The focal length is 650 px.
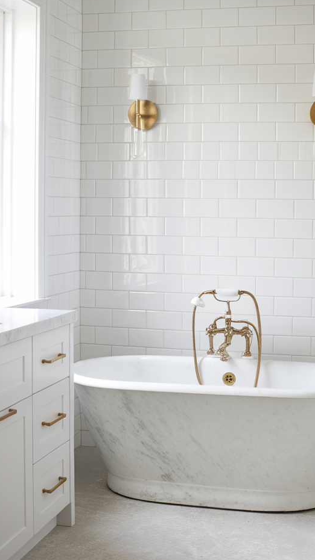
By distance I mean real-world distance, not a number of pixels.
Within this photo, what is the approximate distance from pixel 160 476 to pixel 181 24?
269cm

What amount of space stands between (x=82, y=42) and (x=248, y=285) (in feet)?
6.24

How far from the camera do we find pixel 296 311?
3950 mm

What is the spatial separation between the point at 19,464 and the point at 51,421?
1.00ft

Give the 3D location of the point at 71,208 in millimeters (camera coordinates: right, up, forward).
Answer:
(-543, 452, 4074)

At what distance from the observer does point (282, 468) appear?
3.21 meters

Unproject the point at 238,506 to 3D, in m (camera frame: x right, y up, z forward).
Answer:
(0.41, -1.15, 3.31)

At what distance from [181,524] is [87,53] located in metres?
2.89

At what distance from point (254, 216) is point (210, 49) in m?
1.07

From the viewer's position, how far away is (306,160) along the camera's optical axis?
388cm

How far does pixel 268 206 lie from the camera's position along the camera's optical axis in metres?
3.95

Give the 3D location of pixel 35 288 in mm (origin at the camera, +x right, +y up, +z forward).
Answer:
(-686, -45, 3629)

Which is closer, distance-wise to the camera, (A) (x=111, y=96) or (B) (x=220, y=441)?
(B) (x=220, y=441)

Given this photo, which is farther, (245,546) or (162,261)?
(162,261)

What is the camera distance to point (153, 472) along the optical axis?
338 centimetres

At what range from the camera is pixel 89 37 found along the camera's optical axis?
13.6 feet

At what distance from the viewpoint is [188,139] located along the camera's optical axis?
4026 millimetres

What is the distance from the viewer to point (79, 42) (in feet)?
13.5

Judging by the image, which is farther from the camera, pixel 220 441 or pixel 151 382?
pixel 151 382

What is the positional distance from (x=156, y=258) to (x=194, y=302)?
491mm

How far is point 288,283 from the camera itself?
395cm
